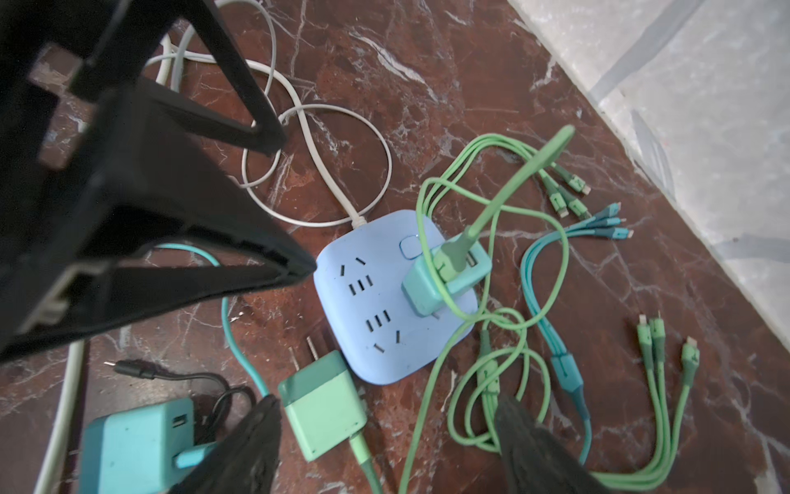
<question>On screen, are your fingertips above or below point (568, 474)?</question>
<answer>above</answer>
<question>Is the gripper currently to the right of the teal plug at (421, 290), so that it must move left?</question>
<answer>no</answer>
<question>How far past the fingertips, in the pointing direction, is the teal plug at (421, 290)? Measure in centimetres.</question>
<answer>around 6.6 cm</answer>
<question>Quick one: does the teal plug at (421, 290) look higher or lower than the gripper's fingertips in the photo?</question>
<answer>higher</answer>
